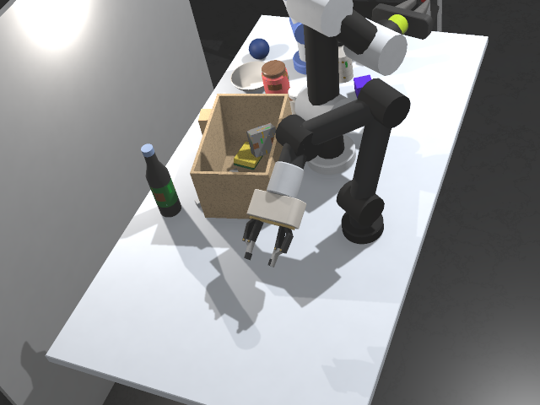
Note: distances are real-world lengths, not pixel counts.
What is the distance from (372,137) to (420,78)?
0.642m

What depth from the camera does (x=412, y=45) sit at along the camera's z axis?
2.315 m

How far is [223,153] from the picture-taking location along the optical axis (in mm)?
2086

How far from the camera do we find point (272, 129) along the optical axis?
200.1cm

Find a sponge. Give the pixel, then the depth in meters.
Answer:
[246, 158], 2.028 meters

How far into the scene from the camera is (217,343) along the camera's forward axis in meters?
1.709

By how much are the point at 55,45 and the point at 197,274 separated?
2.464ft

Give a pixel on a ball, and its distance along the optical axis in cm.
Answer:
(259, 48), 234.2 cm

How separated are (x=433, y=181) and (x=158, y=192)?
712 millimetres

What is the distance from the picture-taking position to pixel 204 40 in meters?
3.944

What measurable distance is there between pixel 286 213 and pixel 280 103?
1.510 ft

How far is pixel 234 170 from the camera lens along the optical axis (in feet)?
6.693

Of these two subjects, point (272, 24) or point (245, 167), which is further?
point (272, 24)

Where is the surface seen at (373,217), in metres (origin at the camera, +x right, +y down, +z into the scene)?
(0.247, 0.035, 1.780)

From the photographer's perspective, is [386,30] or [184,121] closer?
[386,30]

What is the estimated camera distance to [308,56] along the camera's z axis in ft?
5.838

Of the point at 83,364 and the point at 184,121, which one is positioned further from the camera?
the point at 184,121

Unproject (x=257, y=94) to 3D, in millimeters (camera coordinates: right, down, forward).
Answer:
(-33, -290, 2010)

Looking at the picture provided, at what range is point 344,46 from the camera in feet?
5.932
